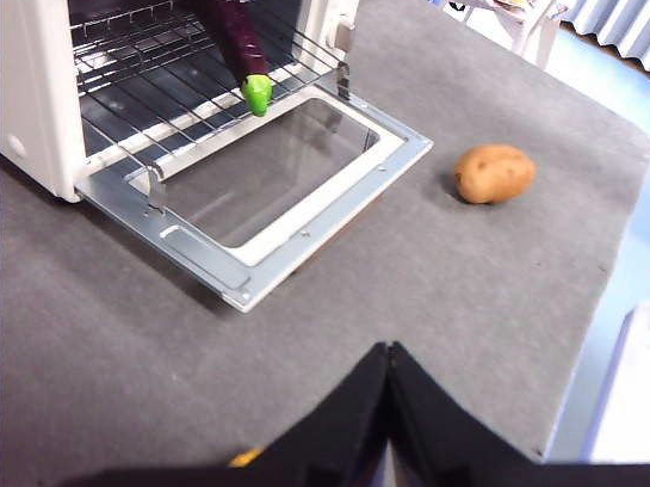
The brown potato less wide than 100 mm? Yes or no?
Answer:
yes
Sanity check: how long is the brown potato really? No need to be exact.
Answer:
around 88 mm
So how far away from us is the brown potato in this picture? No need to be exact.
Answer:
around 558 mm
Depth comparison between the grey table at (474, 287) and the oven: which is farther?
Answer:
the grey table
